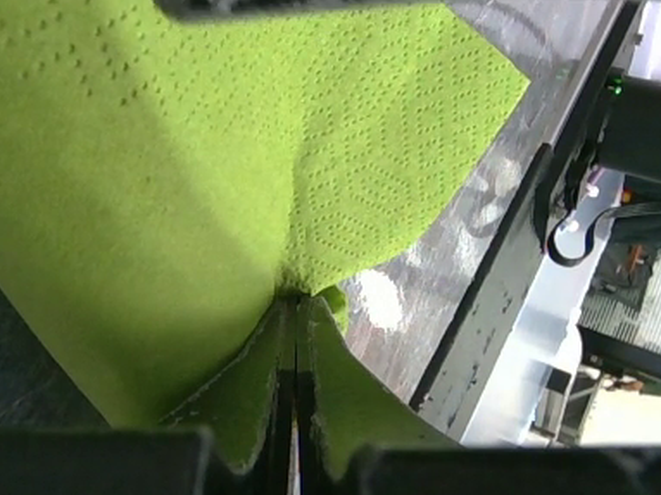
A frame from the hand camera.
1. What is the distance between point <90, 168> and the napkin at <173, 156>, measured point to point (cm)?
About 1.4 centimeters apart.
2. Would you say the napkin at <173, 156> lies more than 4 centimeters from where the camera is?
yes
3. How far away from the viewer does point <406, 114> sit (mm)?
Its depth is about 137 millimeters.
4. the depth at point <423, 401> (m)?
It's about 0.322 meters away.
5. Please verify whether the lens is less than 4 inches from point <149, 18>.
yes
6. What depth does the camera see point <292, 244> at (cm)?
I'd say 13.7 centimeters.
